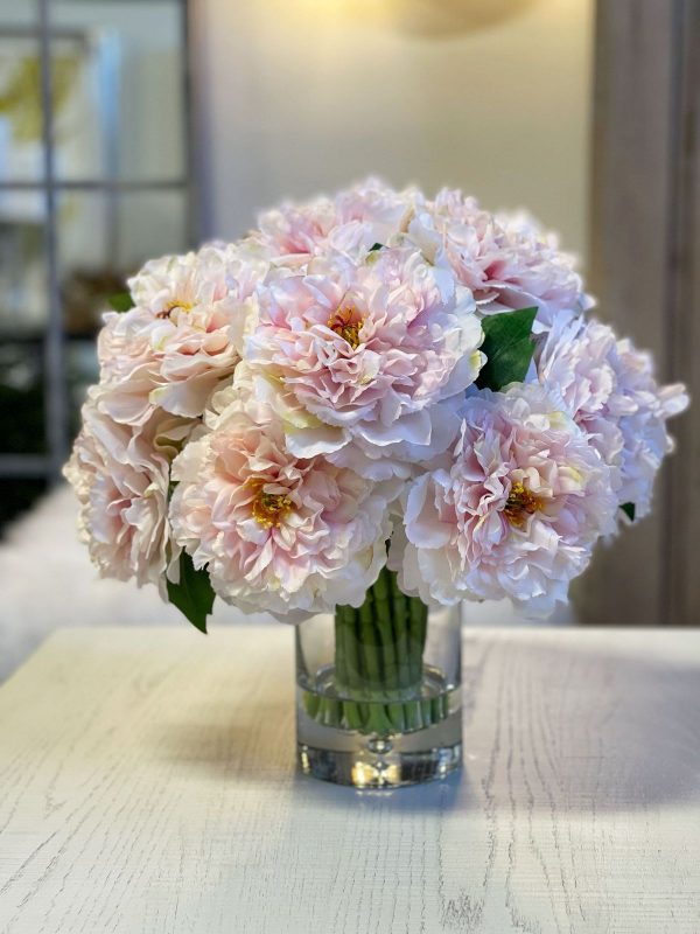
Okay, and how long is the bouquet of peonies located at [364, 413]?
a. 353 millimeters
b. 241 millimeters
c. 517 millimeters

a

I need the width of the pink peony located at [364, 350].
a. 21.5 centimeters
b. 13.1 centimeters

b

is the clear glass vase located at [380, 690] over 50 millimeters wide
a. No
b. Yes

b

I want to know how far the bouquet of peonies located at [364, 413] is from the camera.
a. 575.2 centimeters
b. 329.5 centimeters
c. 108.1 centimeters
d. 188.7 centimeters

c

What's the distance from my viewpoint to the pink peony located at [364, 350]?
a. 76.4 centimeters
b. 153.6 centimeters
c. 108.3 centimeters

c

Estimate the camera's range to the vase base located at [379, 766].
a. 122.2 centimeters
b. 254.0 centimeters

a

